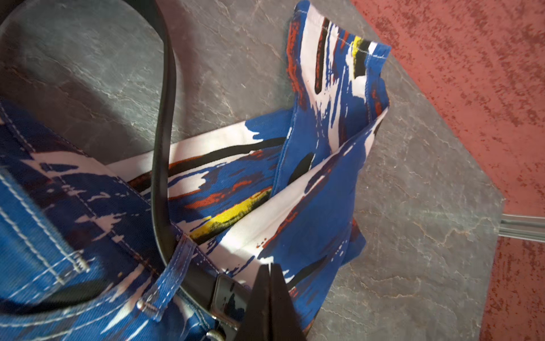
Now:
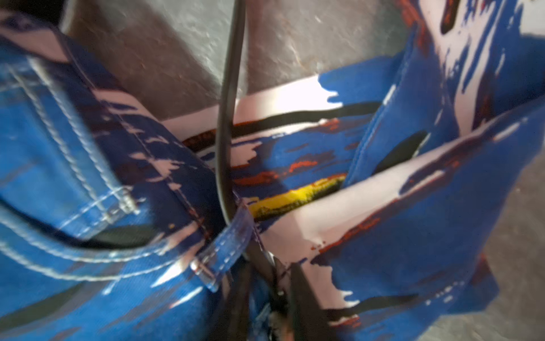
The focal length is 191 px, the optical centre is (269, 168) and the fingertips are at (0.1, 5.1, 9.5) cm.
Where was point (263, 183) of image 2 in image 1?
[213, 203]
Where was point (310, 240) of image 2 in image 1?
[255, 240]
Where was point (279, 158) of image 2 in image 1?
[224, 181]
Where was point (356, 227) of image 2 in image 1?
[284, 221]
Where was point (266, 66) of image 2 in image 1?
[208, 117]
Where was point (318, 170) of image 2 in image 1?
[253, 186]
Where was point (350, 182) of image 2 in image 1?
[275, 191]
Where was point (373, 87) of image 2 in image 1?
[280, 128]
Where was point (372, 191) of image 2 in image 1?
[289, 194]
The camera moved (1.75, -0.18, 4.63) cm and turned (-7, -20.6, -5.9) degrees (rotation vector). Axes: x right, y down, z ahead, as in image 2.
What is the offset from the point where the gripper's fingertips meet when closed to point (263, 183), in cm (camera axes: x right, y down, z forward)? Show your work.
In image 1: (213, 203)
Lens distortion: small
With the camera's turn undone = (213, 203) rotated by (7, 20.6, 5.9) degrees = (282, 176)
Disparity in x = 282 − 263 = 19 px
Pixels from centre = 282 − 269 = 13 px
Depth = (focal length × move right − pixels from centre × move ahead) ÷ disparity = (191 × 1.75 − 13 × 4.63) ÷ 19 = (334.25 − 60.19) ÷ 19 = 274.06 ÷ 19 = 14.4 cm
Right of the camera = (x − centre x) × depth ÷ focal length = (263 − 269) × 14.4 ÷ 191 = -0.5 cm
Down from the camera = (y − centre y) × depth ÷ focal length = (183 − 168) × 14.4 ÷ 191 = 1.1 cm
Offset = (right, down, depth) − fingertips = (-0.5, 1.1, 14.4) − (0.1, 5.1, 9.5) = (-0.6, -4.0, 4.9) cm
Is that point where the fingertips would close? no
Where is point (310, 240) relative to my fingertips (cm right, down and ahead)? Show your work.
In image 1: (255, 240)
Lens distortion: small
With the camera's turn undone = (255, 240) rotated by (7, 20.6, 5.9) degrees = (318, 218)
Disparity in y = 218 − 240 = -22 px
Pixels from centre = 218 − 168 = 50 px
Depth = (focal length × move down − pixels from centre × move ahead) ÷ disparity = (191 × (-0.18) − 50 × 4.63) ÷ (-22) = (-34.38 − 231.5) ÷ (-22) = -265.88 ÷ (-22) = 12.1 cm
Right of the camera ≈ 2.6 cm
Down from the camera ≈ 4.2 cm
Offset = (right, down, depth) − fingertips = (2.6, 4.2, 12.1) − (0.1, 5.1, 9.5) = (2.5, -0.9, 2.6) cm
Is that point where the fingertips would close? no
